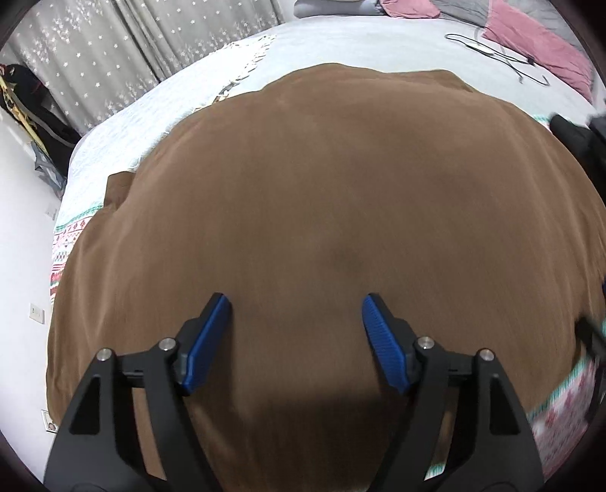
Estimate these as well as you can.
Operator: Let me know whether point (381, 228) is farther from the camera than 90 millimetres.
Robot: Yes.
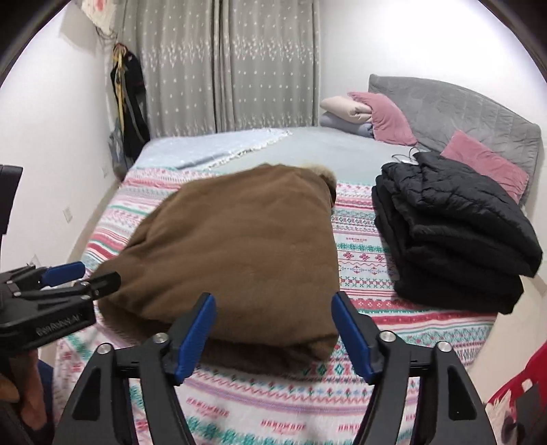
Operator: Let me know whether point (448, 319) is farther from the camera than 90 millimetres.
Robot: Yes.
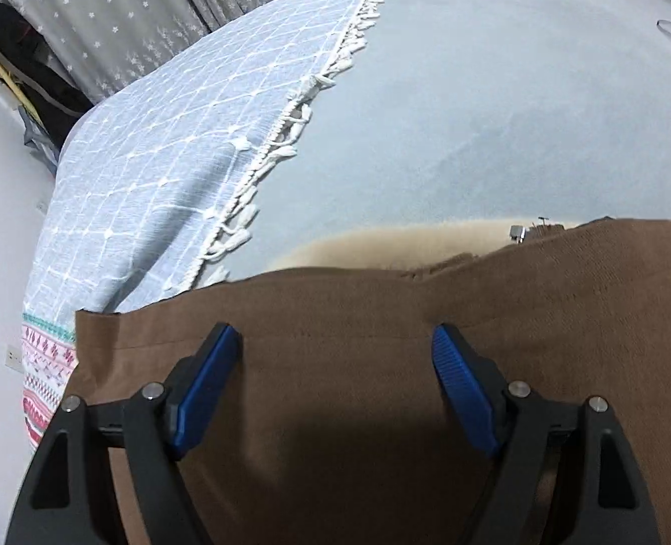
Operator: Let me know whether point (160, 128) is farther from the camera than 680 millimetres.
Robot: No.
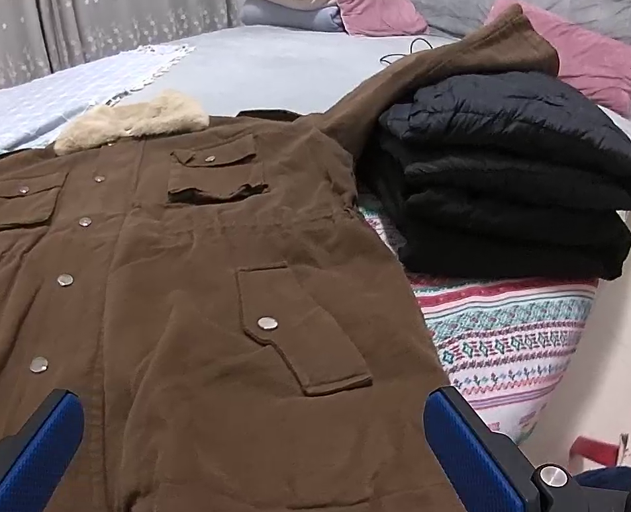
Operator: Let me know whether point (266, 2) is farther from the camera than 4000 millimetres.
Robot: No.
